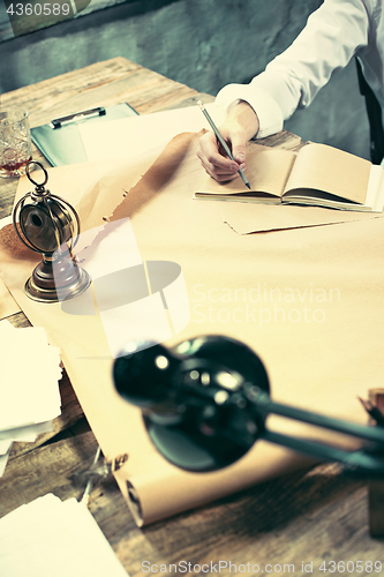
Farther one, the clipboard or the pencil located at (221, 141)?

the clipboard

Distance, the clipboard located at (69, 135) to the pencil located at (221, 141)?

roughly 35.2 centimeters

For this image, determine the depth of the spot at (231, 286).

roughly 80.9 centimeters

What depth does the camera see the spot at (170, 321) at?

roughly 73.7 centimeters

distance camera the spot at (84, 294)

roughly 81.7 centimeters

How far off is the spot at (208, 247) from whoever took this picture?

roughly 87.5 centimeters

